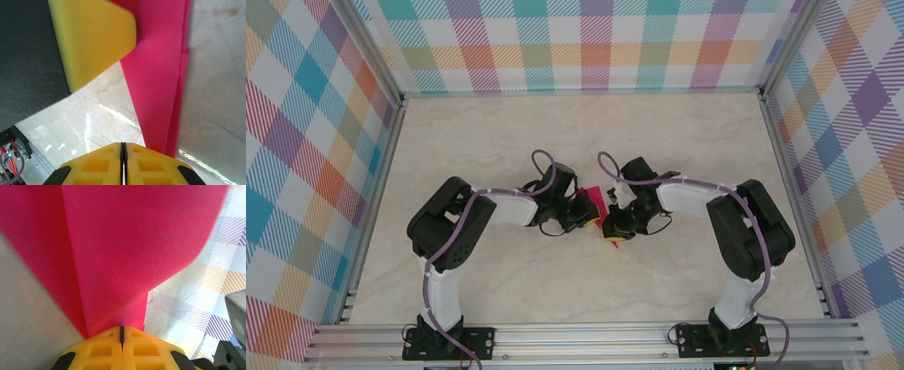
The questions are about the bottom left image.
Q: What vertical jog, in the gripper's own frame, puts the fingertips in line with the paper at (126,242)? [centimeters] No need to be exact.
A: Aligning the fingers with the paper at (126,242), as seen in the wrist camera, takes a vertical move of 6 cm up.
